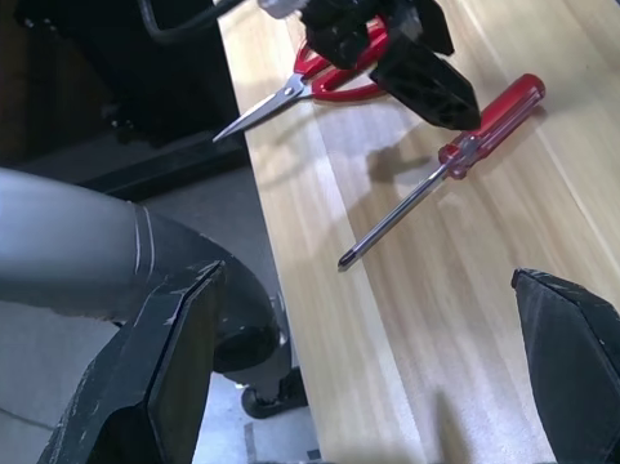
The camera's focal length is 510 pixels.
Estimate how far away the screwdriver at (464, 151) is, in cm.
33.6
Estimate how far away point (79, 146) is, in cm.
124.7
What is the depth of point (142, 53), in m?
0.947
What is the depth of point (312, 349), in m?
0.296
